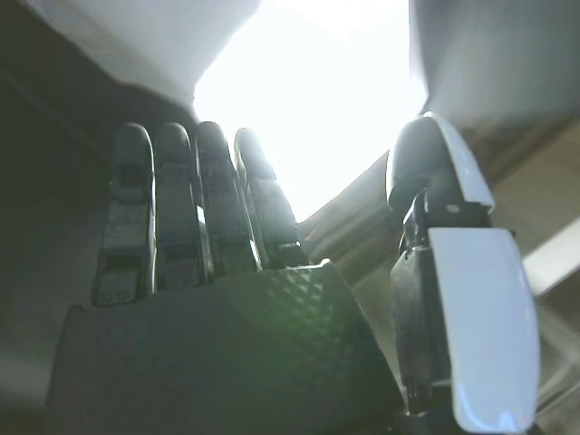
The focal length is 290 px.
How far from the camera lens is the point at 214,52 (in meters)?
0.50

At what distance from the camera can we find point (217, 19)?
0.46 meters

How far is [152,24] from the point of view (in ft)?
1.42

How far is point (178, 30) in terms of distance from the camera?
453mm

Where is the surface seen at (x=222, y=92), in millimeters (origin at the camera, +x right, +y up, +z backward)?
(-137, 259, -556)

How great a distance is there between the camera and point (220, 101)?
567mm

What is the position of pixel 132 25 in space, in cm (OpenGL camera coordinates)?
(-24.6, 30.8, -42.6)

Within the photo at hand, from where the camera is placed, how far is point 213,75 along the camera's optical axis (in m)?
0.53

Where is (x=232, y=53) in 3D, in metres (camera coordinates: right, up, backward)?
(-0.109, 0.311, -0.508)

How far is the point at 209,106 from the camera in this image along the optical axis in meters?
0.56

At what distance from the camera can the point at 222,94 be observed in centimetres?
55.7

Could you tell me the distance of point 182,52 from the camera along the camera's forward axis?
0.48 m
